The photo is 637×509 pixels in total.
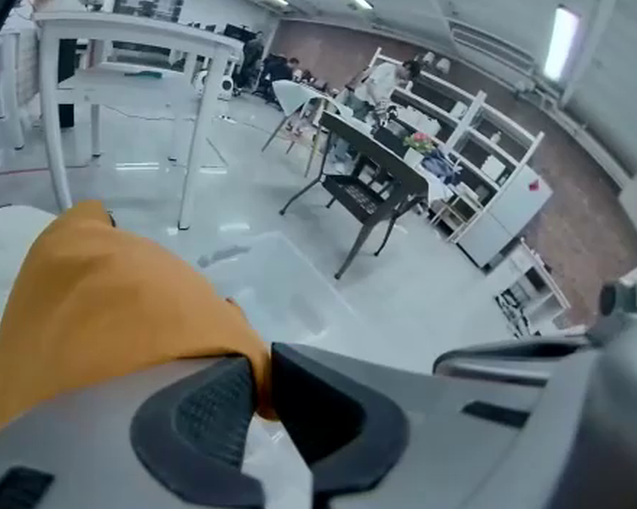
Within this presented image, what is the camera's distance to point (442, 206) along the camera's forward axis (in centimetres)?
320.2

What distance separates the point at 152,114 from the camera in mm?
1486

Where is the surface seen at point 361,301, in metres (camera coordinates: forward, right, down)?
(1.221, 0.236, 0.256)

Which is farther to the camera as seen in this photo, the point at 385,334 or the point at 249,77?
the point at 249,77

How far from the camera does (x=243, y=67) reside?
137.75 inches

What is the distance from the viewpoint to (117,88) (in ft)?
1.159

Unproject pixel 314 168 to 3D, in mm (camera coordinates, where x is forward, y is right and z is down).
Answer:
(2324, -14, -943)

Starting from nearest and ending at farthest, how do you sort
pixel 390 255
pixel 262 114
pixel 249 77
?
pixel 390 255
pixel 262 114
pixel 249 77

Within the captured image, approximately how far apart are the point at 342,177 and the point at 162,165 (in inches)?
46.14

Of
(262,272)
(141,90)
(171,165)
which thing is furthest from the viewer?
(171,165)

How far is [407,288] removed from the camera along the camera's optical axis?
159.1cm

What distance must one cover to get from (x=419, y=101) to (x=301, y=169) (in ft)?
8.957

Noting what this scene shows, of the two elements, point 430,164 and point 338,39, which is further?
point 338,39

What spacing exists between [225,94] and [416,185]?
3.778 meters

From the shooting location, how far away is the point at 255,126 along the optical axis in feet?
8.280

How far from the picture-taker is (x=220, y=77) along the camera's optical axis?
50.4cm

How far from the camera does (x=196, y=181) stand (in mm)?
750

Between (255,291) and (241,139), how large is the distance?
72.04 inches

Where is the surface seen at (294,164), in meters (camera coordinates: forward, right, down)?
(2.155, -0.220, -0.937)

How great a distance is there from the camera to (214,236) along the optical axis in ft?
3.161

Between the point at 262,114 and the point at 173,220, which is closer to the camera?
the point at 173,220

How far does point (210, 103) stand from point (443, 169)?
6.780 ft

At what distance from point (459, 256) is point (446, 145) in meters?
1.645
